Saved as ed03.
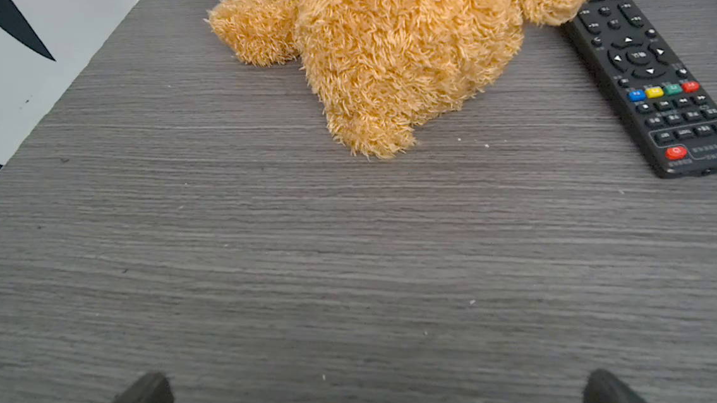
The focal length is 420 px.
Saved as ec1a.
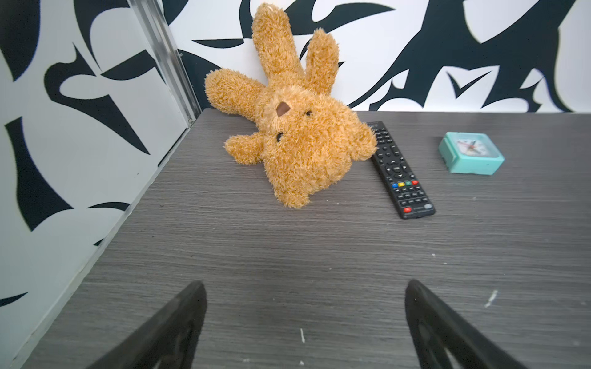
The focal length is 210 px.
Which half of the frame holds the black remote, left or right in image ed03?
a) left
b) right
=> b
